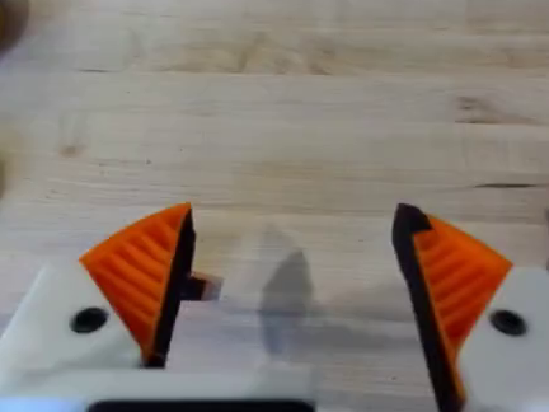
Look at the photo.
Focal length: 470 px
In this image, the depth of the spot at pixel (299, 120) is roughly 44 centimetres.
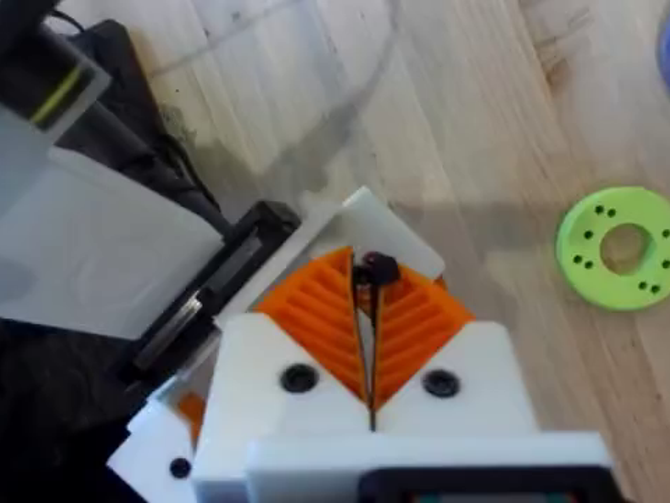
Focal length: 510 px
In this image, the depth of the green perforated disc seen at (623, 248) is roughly 37 centimetres.
